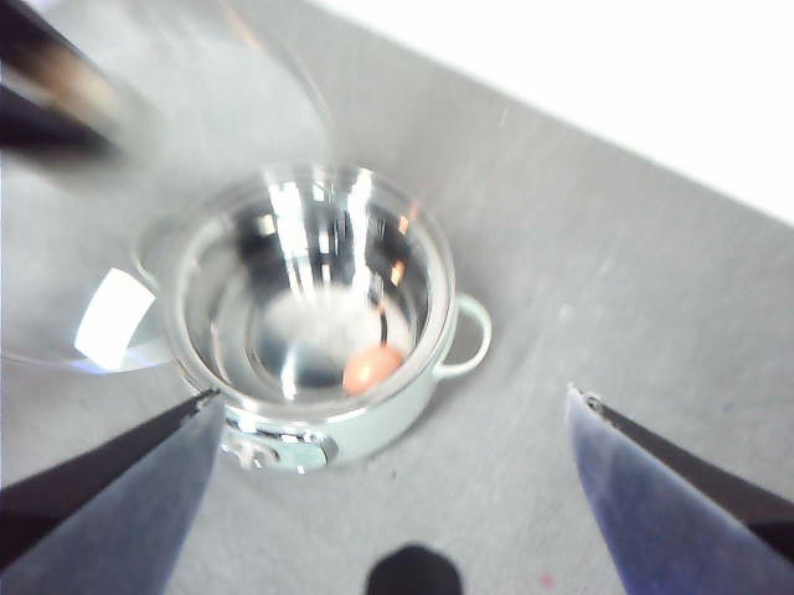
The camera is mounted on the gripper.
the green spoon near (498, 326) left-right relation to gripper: Can't see any green spoon
pixel of the pot: (386, 429)
the reddish-brown egg approach depth from fingertips: 0.297 m
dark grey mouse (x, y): No dark grey mouse in this image
